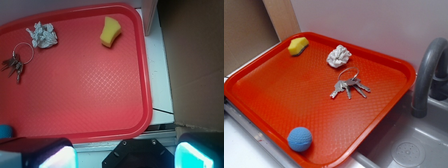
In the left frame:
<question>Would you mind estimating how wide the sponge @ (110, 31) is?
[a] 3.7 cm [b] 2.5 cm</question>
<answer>[a] 3.7 cm</answer>
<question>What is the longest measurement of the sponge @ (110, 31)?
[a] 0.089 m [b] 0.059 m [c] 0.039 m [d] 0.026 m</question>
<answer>[b] 0.059 m</answer>
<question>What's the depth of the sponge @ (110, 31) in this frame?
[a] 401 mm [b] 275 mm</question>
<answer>[b] 275 mm</answer>
